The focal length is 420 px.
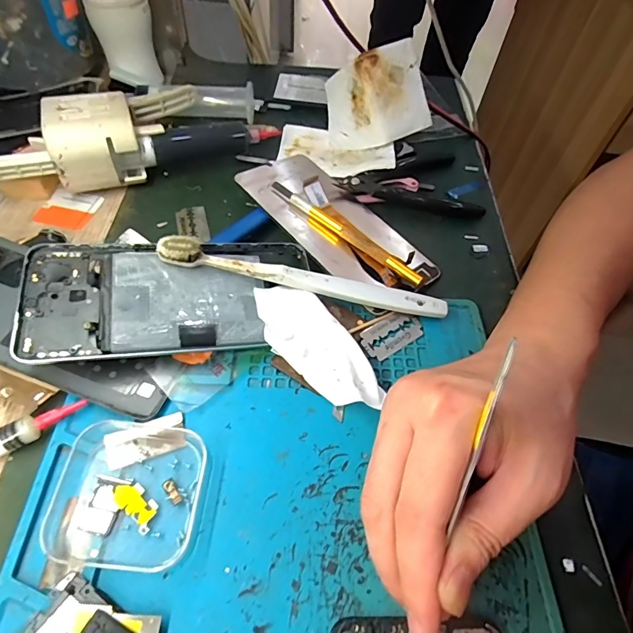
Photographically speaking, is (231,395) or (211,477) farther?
(231,395)

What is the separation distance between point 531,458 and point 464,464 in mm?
32

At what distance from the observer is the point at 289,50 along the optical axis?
6.851ft

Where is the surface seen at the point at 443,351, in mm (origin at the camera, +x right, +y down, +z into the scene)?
(80, 22, 267)

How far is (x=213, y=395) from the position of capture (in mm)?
240

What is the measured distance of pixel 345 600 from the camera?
0.624ft

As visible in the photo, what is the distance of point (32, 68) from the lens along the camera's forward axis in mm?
373

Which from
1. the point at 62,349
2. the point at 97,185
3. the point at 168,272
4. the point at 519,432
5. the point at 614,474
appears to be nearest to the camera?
the point at 519,432

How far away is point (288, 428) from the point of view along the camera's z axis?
0.23 metres

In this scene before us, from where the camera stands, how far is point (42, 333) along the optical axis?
229 millimetres

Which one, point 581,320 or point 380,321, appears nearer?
point 581,320

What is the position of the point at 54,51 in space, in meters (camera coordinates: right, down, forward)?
(-0.233, -0.236, 0.375)

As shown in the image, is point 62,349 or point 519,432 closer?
point 519,432

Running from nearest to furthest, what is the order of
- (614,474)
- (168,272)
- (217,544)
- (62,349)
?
(217,544)
(62,349)
(168,272)
(614,474)

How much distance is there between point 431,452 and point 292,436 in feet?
0.30

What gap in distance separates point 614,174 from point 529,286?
0.368 feet

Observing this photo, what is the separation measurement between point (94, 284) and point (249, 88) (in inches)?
9.91

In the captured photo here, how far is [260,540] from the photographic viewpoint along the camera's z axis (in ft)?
0.66

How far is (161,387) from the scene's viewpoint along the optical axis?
0.24 metres

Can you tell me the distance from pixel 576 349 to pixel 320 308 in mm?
139

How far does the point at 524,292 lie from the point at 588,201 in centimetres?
8.6

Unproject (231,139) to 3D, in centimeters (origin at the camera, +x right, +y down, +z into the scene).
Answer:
(-7.5, -15.7, 37.2)

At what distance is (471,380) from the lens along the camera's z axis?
7.00 inches
